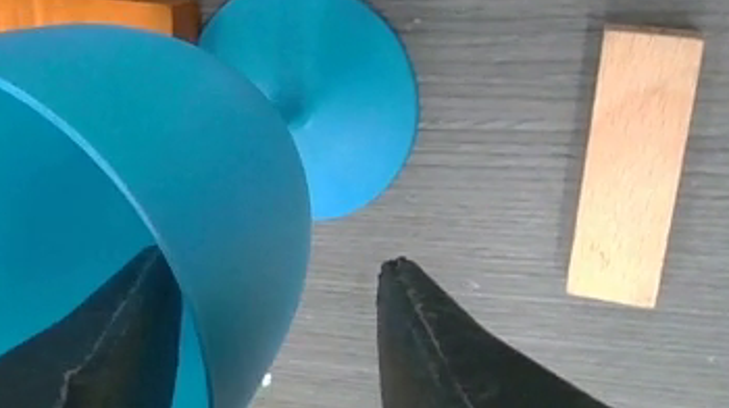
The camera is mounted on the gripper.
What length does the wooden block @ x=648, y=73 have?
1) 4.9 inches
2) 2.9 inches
2) 2.9 inches
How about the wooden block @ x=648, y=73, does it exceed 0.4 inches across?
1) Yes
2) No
1) Yes
